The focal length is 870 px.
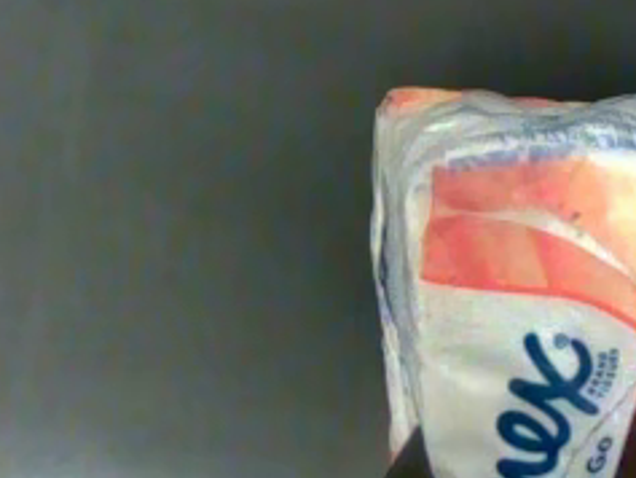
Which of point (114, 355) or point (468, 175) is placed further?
point (114, 355)

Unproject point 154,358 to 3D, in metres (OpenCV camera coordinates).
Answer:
(-0.023, 0.017, 0.136)

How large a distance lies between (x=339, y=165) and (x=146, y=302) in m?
0.034

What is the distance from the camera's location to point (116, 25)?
0.125m

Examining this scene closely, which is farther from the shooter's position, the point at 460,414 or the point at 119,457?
the point at 119,457

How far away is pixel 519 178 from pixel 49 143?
72 millimetres

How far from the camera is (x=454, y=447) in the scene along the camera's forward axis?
0.078 meters

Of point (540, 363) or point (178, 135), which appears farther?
point (178, 135)

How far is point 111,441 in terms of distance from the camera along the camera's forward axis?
0.139 meters

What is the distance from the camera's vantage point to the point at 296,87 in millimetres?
128

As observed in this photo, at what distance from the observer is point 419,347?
8.3cm

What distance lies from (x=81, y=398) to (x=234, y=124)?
0.148 ft

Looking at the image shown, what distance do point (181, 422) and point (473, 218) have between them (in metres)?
0.071

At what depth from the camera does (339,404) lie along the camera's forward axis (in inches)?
5.45

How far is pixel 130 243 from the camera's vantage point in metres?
0.132

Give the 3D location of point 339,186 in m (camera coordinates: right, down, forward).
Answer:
(0.004, -0.008, 0.131)

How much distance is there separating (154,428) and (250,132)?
46 millimetres

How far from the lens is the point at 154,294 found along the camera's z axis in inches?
5.27

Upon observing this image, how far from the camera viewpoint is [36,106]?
0.127 meters

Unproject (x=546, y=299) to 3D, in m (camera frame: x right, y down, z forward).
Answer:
(0.021, 0.006, 0.079)

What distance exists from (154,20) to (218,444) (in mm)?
63
